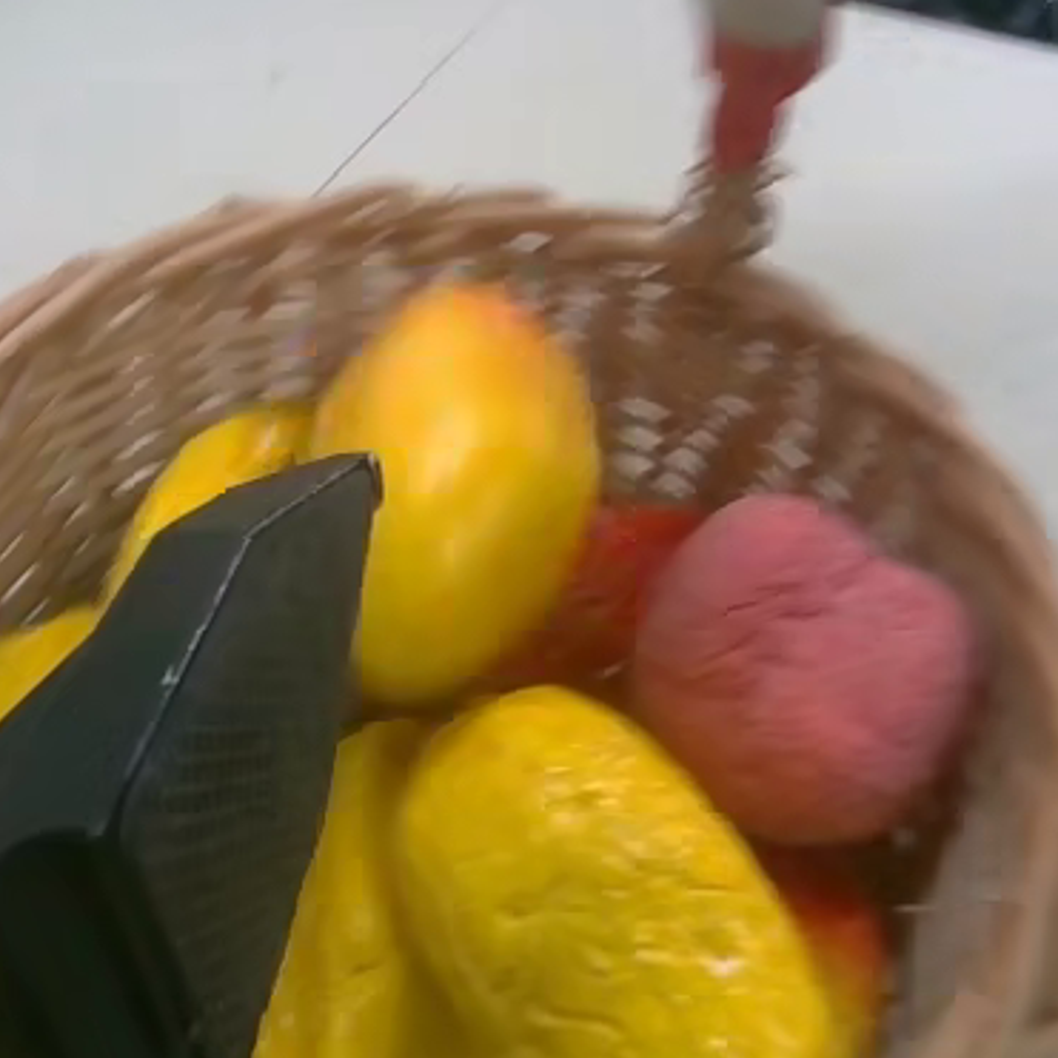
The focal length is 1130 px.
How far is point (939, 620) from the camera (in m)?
0.203
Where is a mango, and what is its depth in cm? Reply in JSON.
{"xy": [600, 928], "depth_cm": 15.8}
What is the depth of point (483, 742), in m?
0.178
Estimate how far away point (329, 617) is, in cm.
8.6
